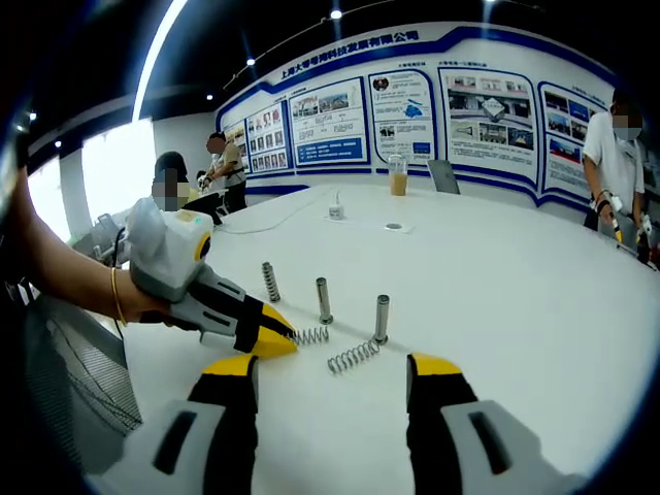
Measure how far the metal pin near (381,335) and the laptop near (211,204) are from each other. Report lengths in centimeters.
72 centimeters
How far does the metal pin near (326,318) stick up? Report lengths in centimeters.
5 centimeters
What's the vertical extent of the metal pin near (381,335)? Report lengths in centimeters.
6 centimeters
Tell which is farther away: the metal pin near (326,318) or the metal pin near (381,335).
The metal pin near (326,318)
